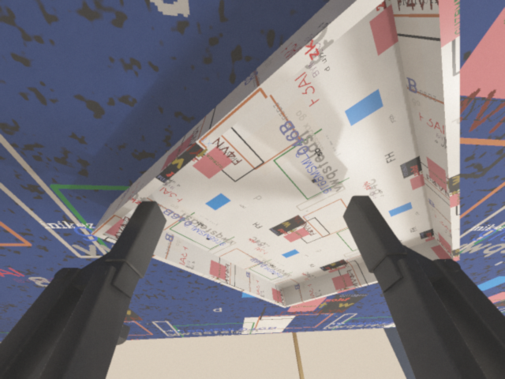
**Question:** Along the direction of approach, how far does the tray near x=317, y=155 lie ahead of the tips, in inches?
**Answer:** 0.5

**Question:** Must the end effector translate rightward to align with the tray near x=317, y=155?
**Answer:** Yep.

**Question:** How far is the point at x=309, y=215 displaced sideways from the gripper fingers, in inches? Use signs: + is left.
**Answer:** -1.6

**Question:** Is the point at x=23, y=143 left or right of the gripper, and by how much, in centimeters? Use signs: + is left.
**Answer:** +11.1

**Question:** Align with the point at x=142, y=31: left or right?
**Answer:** left

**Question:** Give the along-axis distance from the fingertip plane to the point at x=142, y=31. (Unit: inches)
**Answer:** 0.5

